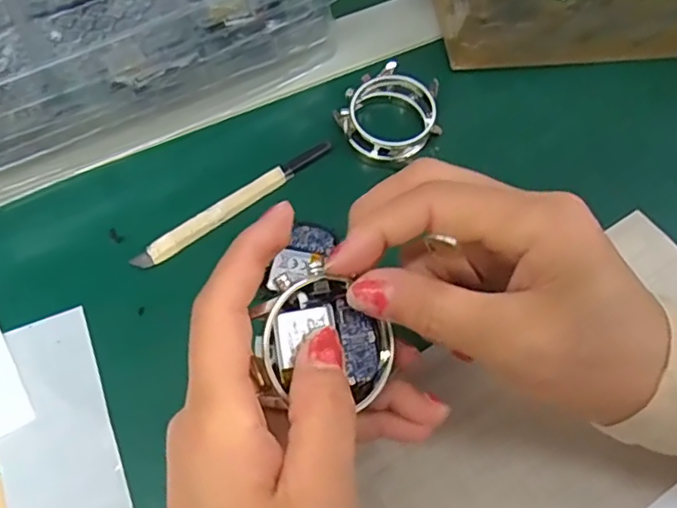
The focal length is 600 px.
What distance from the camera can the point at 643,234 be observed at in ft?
0.976

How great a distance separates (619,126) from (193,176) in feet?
0.814

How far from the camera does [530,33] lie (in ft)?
1.045

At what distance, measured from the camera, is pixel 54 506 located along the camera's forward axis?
0.784 feet

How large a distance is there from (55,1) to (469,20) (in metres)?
0.218

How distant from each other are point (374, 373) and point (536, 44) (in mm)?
221

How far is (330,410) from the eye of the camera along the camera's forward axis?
0.172m

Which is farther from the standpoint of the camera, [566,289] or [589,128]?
[589,128]

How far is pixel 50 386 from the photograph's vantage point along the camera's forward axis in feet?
0.853

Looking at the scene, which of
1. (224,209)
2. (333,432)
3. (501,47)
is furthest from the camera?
(501,47)

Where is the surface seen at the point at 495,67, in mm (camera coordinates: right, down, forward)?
(89, -106, 340)

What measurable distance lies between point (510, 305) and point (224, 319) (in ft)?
0.270

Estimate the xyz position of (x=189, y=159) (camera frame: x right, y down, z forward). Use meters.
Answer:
(-0.087, -0.055, 0.352)

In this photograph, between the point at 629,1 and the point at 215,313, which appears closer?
the point at 215,313

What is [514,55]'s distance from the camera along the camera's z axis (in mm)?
332

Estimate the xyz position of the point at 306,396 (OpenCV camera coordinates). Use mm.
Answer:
(-9, 41, 174)

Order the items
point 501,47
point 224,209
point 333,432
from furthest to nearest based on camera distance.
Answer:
point 501,47
point 224,209
point 333,432

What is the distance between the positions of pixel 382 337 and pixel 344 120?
0.150 m

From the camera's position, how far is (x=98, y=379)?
10.32 inches

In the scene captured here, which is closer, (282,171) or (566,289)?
(566,289)

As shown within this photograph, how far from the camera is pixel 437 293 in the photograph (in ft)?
0.599

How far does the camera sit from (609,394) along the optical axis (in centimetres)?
17.6
